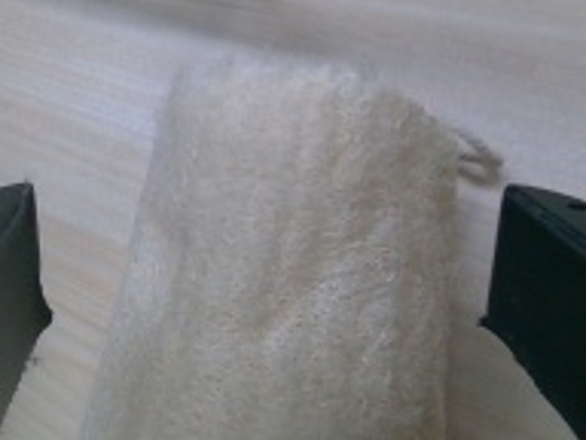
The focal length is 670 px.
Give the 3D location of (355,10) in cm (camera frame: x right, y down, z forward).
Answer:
(1.6, -5.6, 17.8)

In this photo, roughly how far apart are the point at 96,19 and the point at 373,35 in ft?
0.29

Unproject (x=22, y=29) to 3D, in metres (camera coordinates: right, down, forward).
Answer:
(-0.090, -0.064, 0.208)

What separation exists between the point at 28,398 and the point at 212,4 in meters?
0.12

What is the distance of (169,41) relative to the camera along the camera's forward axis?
0.629 ft

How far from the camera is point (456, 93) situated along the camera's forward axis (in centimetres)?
16.7

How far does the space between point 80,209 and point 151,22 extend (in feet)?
0.20

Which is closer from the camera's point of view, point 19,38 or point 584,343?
point 584,343

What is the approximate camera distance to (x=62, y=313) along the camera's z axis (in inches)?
7.28

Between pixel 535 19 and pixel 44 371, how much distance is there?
0.16 metres

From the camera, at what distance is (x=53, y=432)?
7.07 inches

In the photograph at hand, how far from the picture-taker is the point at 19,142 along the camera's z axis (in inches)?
7.89

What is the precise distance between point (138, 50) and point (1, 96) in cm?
5.1

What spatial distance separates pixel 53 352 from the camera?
0.602ft

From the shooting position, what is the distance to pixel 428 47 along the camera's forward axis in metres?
0.17

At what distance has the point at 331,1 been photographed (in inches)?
7.10

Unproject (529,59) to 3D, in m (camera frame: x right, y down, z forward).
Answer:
(0.056, -0.038, 0.164)

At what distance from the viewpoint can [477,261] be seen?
160 millimetres
